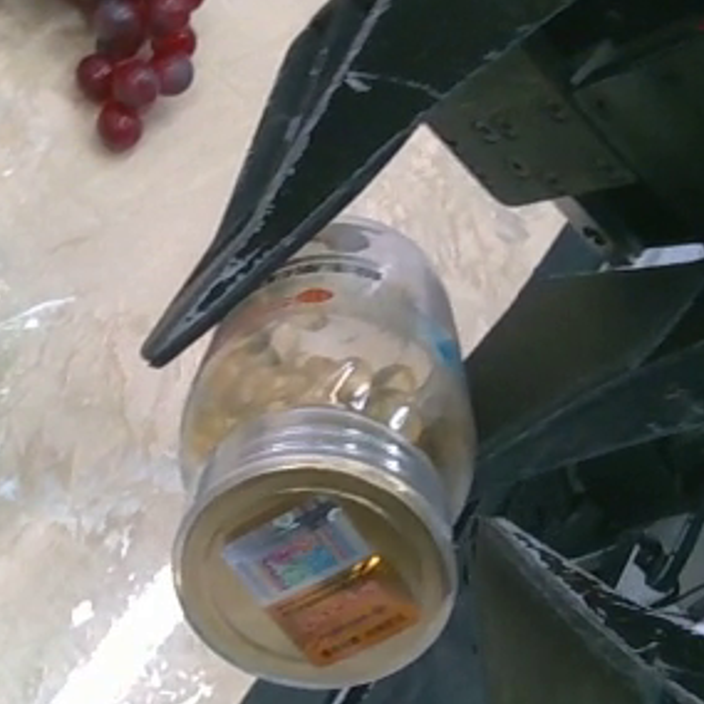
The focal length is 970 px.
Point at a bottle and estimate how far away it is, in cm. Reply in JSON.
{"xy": [328, 422], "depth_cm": 13.7}
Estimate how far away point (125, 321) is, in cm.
40.3
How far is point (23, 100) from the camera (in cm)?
41.1
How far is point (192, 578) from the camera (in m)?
0.137
